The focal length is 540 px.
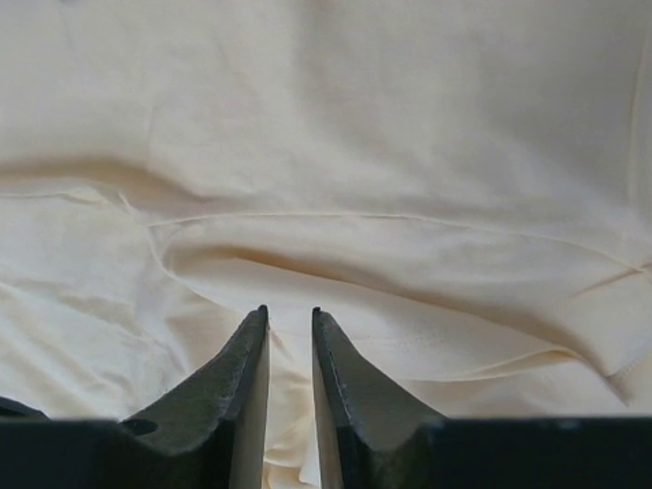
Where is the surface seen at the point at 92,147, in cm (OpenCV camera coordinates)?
(-11.3, -4.7, 25.2)

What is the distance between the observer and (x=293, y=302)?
0.24 meters

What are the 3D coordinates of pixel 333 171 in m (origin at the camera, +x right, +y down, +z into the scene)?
(0.003, -0.030, 0.222)

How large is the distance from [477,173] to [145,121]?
14.2 cm

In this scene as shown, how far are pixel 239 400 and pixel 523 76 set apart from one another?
0.15 m

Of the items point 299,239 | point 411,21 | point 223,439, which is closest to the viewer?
point 223,439

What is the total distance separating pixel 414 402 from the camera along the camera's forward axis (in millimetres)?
87

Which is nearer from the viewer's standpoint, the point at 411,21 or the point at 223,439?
the point at 223,439

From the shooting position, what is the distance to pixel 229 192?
9.50 inches

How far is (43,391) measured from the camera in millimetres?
417

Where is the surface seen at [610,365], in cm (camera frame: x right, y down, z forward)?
(11.1, 4.7, 21.3)

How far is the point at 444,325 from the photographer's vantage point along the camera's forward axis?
21.3 centimetres

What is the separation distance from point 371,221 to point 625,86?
3.99 inches

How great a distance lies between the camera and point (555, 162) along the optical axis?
0.19m

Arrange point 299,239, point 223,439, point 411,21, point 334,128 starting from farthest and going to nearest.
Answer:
point 299,239 > point 334,128 > point 411,21 > point 223,439

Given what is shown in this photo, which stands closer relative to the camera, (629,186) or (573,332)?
(629,186)

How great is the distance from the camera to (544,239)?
19.6 centimetres

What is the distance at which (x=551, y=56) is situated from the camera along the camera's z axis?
17.3 cm

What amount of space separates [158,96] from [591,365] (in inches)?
8.18

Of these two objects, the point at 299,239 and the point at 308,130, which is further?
the point at 299,239

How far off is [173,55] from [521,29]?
13.0 cm

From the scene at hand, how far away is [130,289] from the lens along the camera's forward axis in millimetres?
305

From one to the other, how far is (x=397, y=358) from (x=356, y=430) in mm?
160
